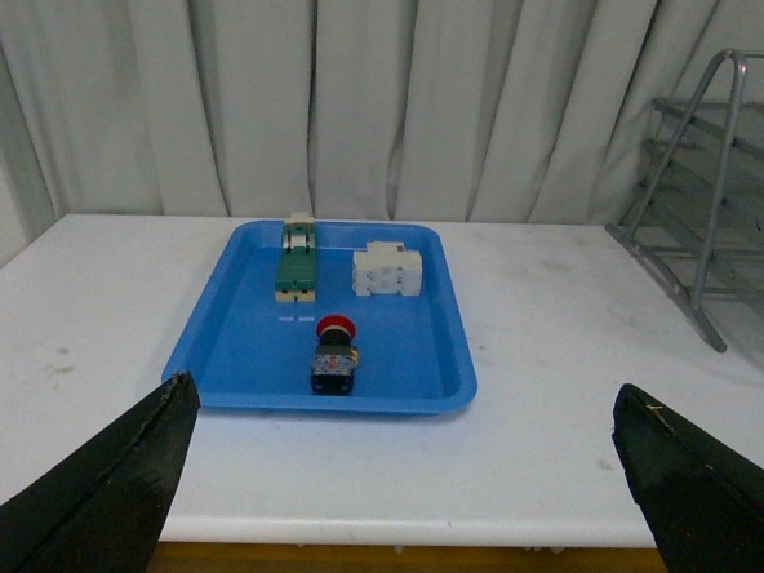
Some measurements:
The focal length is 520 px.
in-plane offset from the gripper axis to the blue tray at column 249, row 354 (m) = 0.11 to the left, 0.25 down
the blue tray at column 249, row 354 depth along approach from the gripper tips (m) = 0.32
